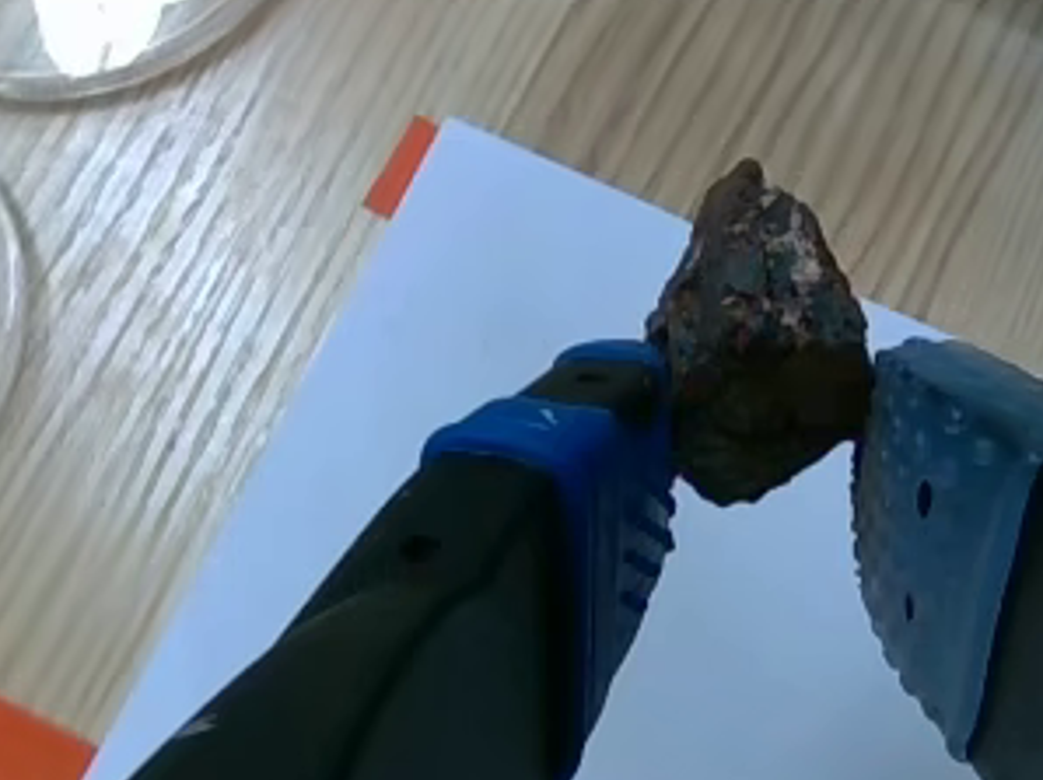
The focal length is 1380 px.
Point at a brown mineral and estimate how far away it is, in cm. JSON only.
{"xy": [757, 323], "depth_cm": 14.3}
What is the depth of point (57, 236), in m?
0.228
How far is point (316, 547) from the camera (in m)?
0.215
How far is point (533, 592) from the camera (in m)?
0.112
